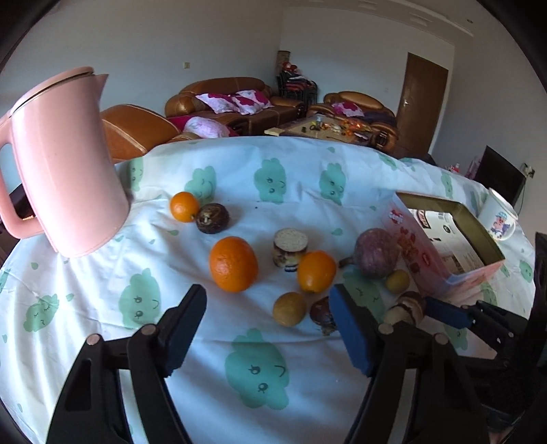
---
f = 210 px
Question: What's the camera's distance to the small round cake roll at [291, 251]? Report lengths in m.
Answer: 0.181

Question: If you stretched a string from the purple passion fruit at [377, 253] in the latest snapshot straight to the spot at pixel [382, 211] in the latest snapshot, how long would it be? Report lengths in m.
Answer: 0.148

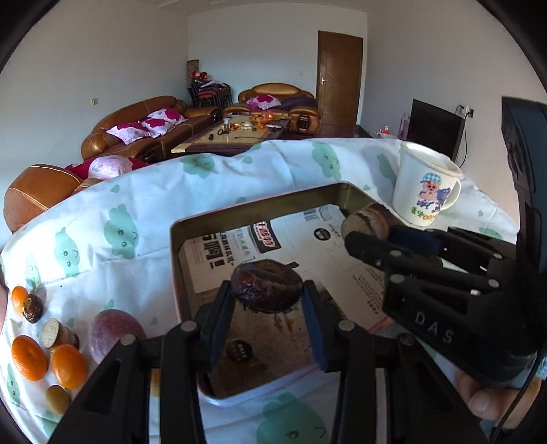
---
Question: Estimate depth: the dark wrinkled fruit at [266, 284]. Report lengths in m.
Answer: 0.094

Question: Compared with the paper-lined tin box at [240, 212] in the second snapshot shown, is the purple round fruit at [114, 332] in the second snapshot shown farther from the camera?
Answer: no

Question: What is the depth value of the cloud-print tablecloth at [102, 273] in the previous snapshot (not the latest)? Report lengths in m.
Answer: 0.171

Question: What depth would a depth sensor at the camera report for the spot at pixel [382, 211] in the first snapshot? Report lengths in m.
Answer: 0.286

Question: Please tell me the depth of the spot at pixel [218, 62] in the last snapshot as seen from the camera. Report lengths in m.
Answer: 3.028

